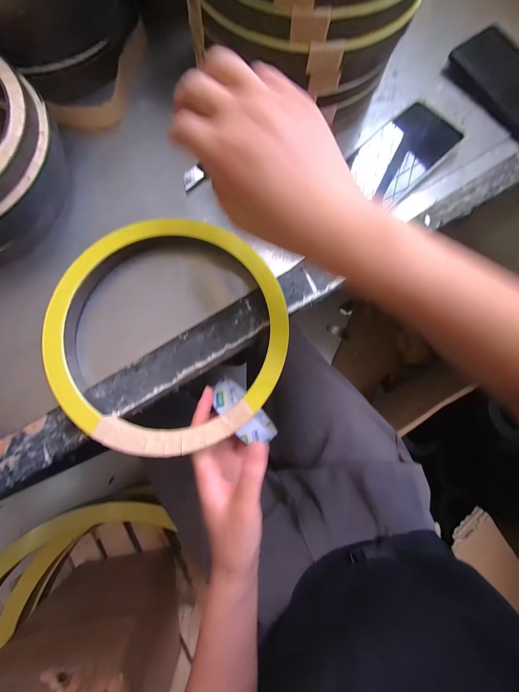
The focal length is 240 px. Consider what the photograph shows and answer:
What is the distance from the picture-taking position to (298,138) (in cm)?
13.8

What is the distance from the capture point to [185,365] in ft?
0.790

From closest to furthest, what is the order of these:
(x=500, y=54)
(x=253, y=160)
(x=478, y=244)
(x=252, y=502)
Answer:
(x=253, y=160), (x=252, y=502), (x=500, y=54), (x=478, y=244)

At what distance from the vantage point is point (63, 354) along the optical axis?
0.223m

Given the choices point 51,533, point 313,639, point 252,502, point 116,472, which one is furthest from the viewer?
point 116,472

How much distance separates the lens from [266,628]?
0.968 feet

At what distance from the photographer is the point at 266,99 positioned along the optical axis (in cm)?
13.5

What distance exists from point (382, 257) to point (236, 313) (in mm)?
143

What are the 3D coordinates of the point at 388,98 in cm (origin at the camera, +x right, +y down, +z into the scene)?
(16.4, -31.4, 30.6)

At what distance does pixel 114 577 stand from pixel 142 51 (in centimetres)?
118.6

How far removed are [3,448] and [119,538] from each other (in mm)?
805

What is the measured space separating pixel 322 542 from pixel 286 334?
27.5 centimetres

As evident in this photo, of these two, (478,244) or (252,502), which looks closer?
(252,502)

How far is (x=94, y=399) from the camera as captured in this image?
0.232 meters

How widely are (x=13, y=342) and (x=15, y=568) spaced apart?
0.839 m

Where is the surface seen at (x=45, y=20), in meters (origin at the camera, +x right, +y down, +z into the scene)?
(-0.214, -0.326, 0.242)

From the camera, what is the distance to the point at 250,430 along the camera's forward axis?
0.782 ft

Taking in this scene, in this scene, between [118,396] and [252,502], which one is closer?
[252,502]

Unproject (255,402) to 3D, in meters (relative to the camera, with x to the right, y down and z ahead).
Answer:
(-0.003, 0.051, 0.219)

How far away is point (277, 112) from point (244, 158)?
0.032 metres

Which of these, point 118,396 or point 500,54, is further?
point 500,54

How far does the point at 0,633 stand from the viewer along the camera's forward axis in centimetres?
61.2

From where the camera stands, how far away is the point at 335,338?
1.007m
